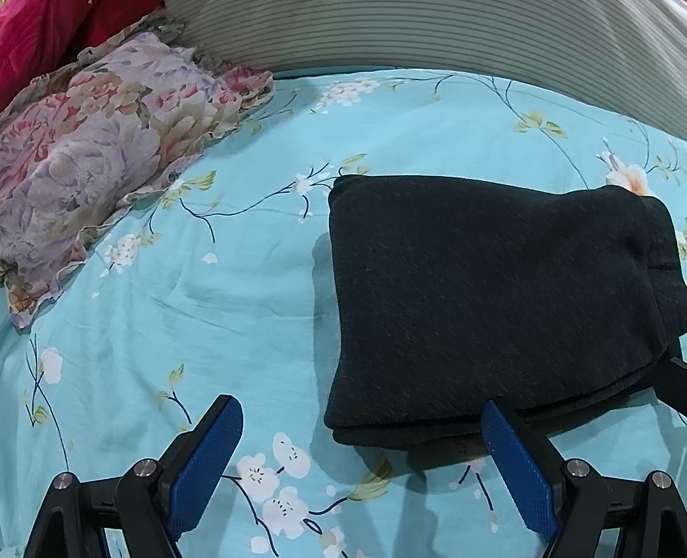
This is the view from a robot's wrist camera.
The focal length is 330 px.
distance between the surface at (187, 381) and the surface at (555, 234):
24.9 cm.
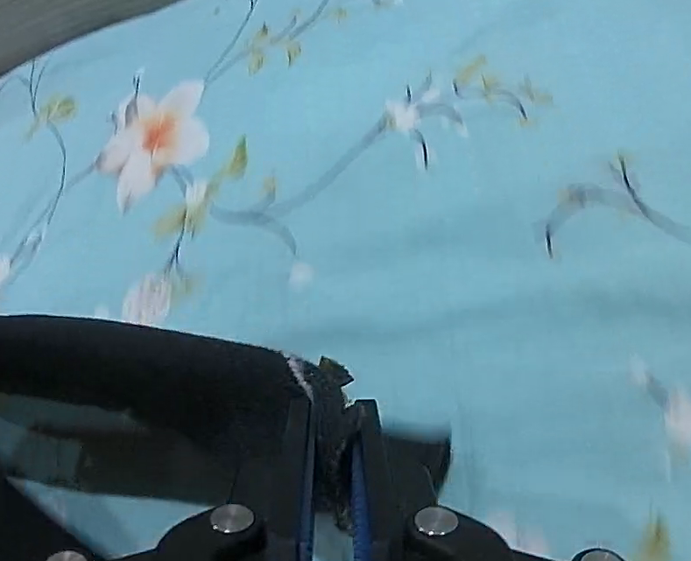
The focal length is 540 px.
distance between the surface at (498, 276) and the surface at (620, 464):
9.0 cm.
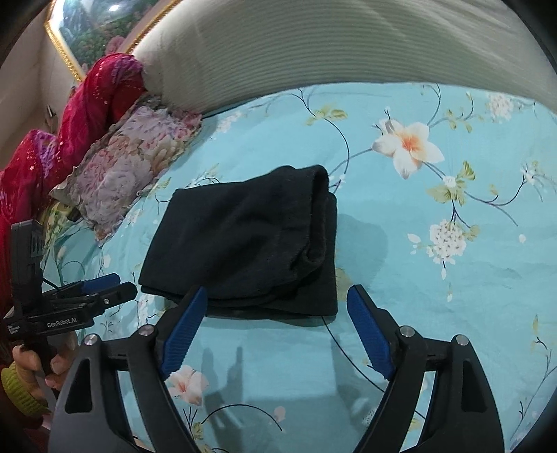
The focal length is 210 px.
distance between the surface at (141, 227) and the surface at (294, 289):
36.7 cm.
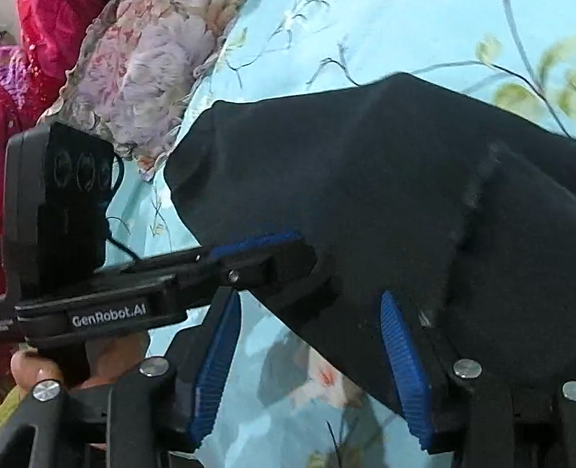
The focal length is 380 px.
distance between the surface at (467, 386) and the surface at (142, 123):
55.3 cm.
